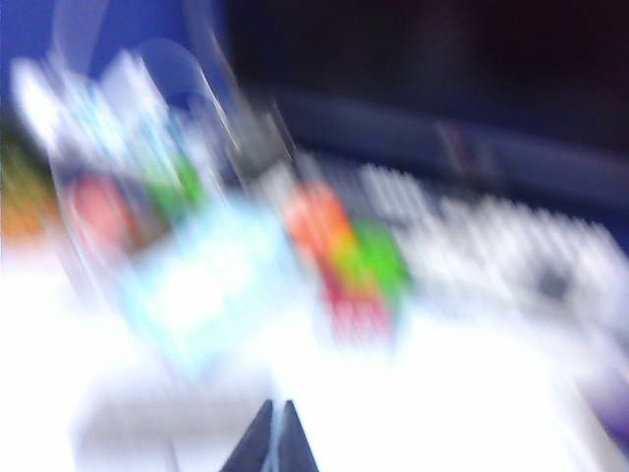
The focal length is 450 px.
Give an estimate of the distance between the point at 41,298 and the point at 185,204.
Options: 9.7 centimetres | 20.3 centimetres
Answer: 20.3 centimetres
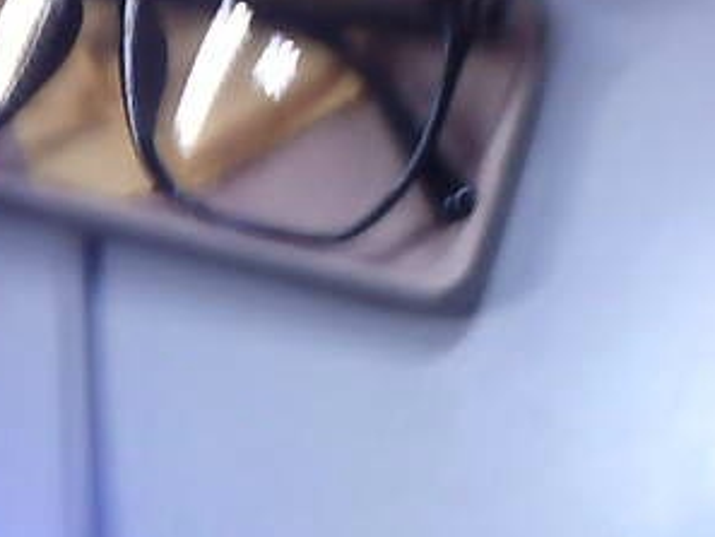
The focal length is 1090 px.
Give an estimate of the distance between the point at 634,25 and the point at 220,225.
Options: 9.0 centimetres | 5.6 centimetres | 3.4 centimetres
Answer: 9.0 centimetres
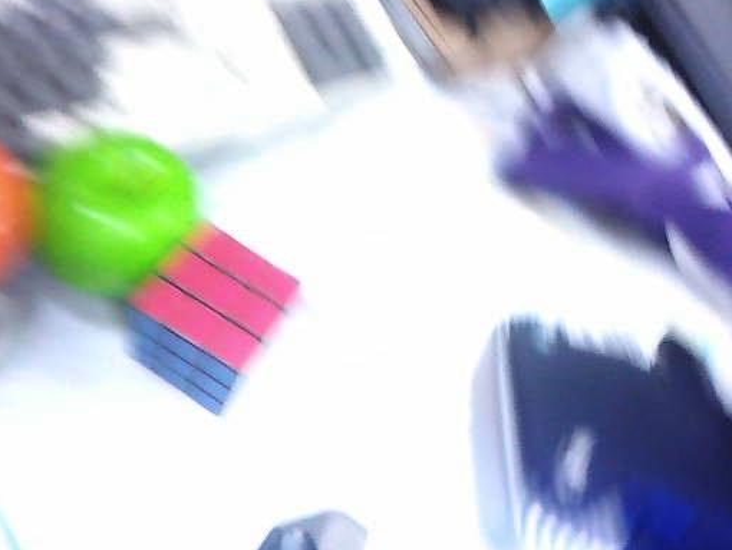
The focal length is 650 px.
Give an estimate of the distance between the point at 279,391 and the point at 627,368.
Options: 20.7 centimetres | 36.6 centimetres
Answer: 20.7 centimetres
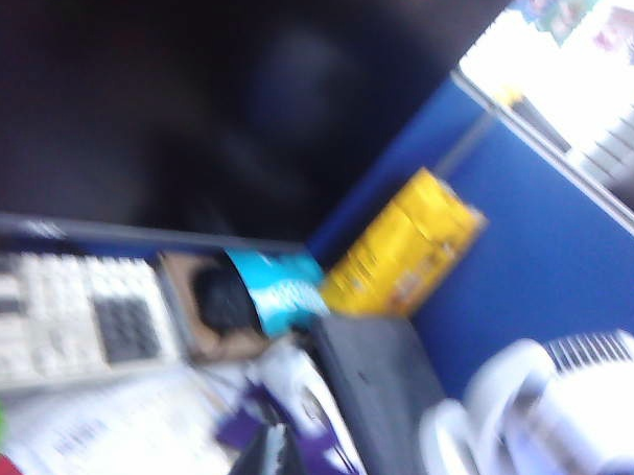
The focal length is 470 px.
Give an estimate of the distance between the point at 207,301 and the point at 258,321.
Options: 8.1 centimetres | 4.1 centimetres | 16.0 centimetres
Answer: 8.1 centimetres
